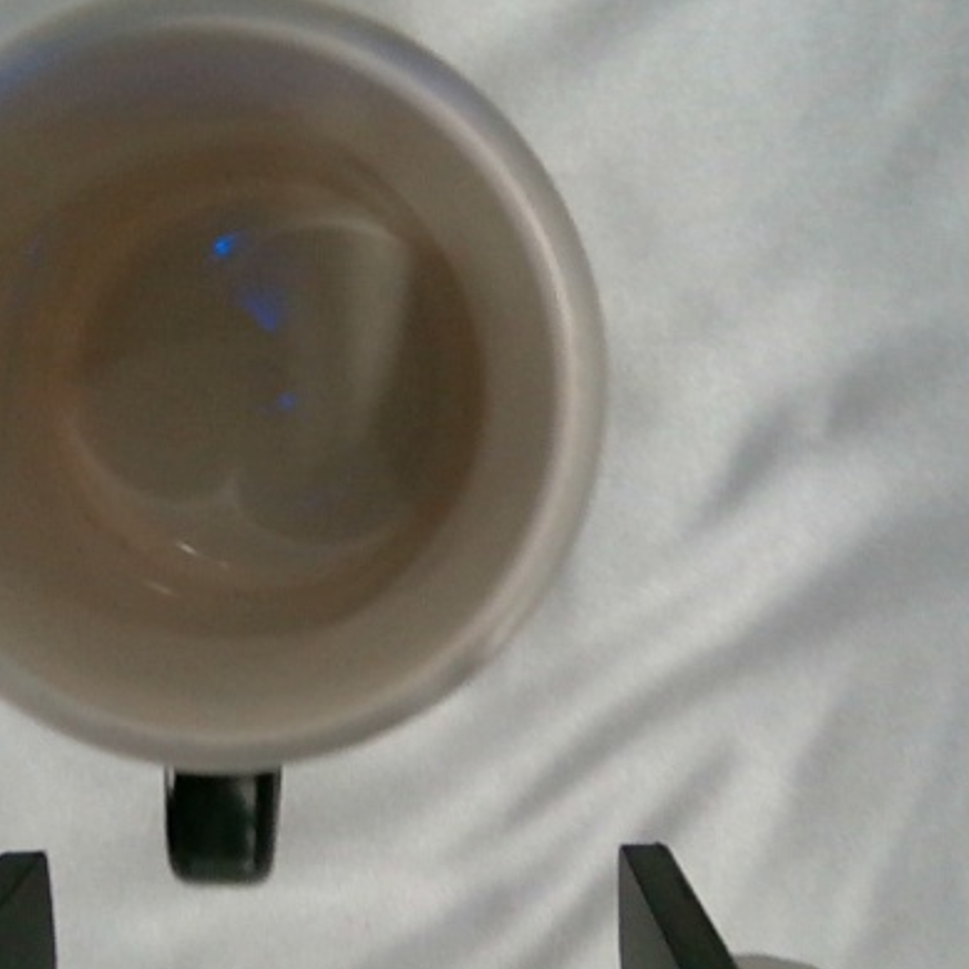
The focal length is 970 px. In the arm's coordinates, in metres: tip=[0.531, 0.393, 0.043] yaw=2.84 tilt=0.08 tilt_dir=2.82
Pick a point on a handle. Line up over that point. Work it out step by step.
Handle: at (222, 828)
Going straight down, the gripper lands at: (331, 757)
Offset right in the image ≈ -0.019 m
Offset up in the image ≈ 0.008 m, ignoring height (the point only appears below the landing spot because of the viewpoint)
Image right, in the arm's axes = (cos(yaw), sin(yaw)) = (cos(2.84), sin(2.84)) = (-0.955, 0.297)
Image up, in the arm's axes = (-sin(yaw), cos(yaw)) = (-0.297, -0.955)
Move = offset right × image right + offset up × image up = -0.019 × (-0.955, 0.297) + 0.008 × (-0.297, -0.955) = (0.016, -0.013) m
Target = tip + move = (0.531, 0.393) + (0.016, -0.013) = (0.547, 0.380) m
Length of the move = √(0.016² + (-0.013)²) = 0.021 m
Lined up before moving (within 0.02 m)? 0.021 ≥ 0.02, so no
